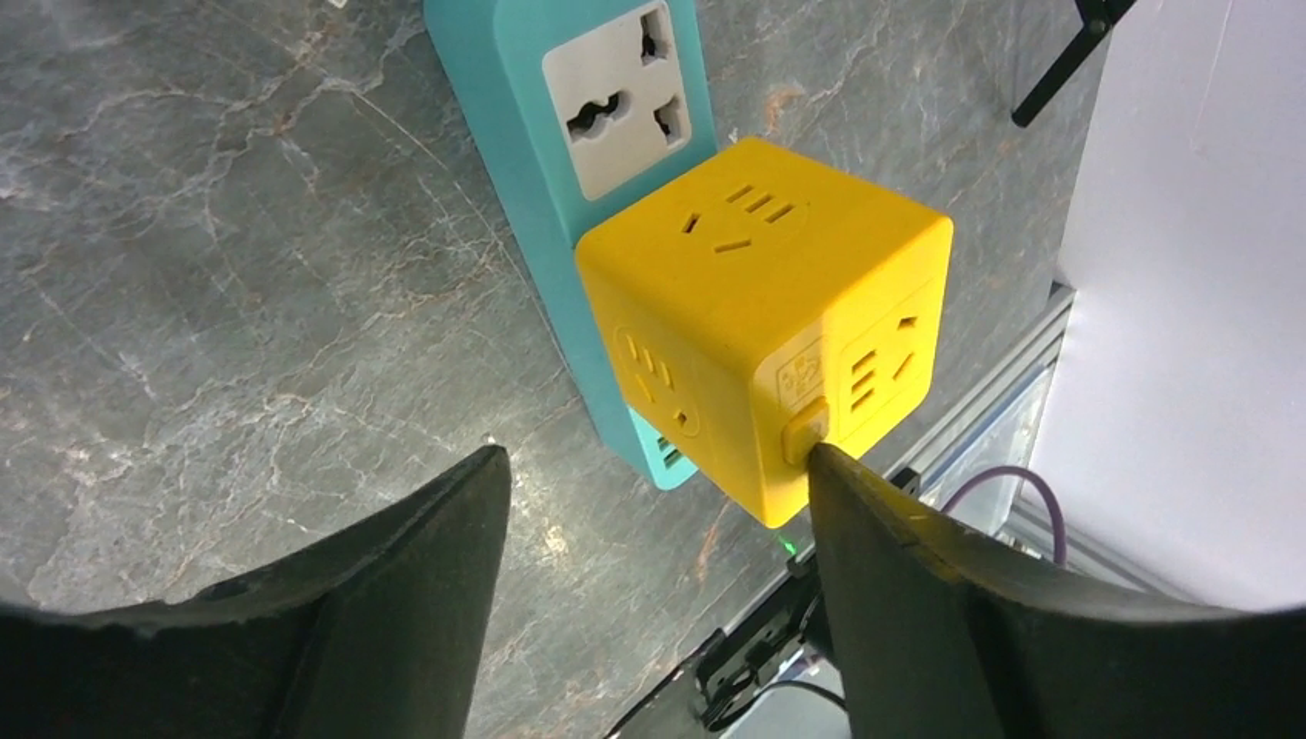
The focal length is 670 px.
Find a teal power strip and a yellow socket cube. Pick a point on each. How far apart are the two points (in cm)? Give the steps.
Teal power strip: at (496, 37), depth ≈ 12.2 cm
Yellow socket cube: at (764, 276), depth ≈ 12.9 cm
Gap across the image ≈ 6.6 cm
Depth gap = 12.9 - 12.2 = 0.7 cm
Straight-line distance = sqrt(gap across the image^2 + depth gap^2) = sqrt(6.6^2 + 0.7^2) = 6.6 cm
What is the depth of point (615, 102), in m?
0.149
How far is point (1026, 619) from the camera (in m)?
0.062
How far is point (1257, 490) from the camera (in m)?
0.496
